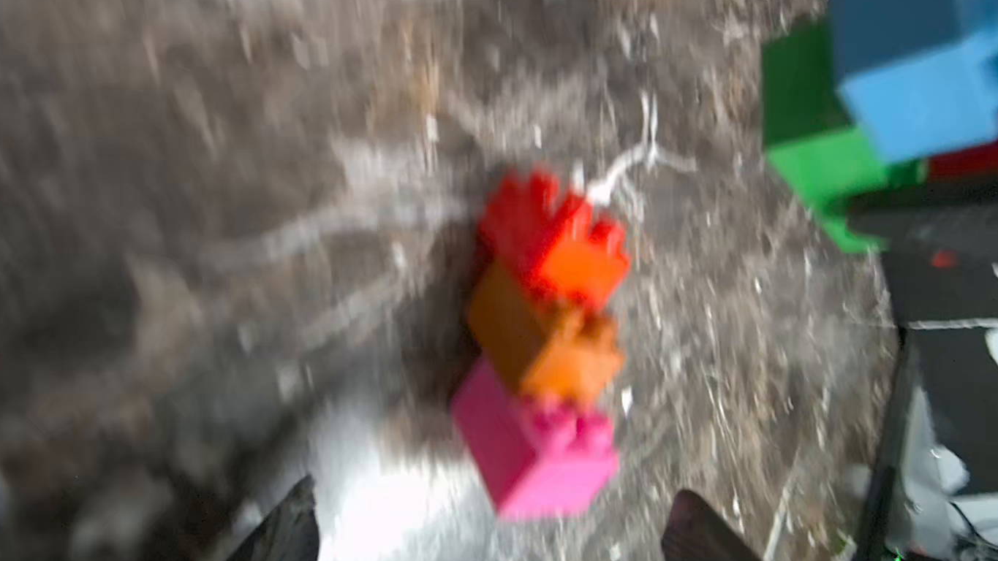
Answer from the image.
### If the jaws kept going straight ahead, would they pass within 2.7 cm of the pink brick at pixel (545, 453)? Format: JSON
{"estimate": true}

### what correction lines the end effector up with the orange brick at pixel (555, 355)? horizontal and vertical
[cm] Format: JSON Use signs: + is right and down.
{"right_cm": 1.8, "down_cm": -0.9}

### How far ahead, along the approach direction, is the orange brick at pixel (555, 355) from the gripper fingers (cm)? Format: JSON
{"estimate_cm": 3.3}

